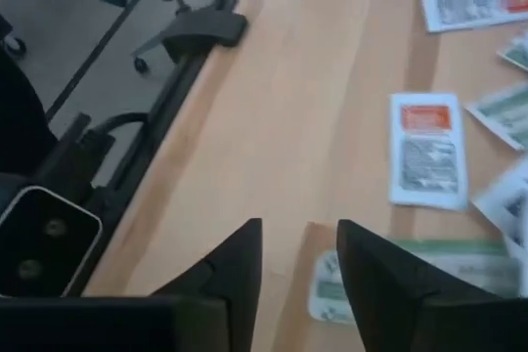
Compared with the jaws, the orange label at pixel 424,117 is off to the right.
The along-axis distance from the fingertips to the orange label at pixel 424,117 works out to 0.059 m.
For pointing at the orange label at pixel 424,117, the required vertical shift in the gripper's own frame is up.
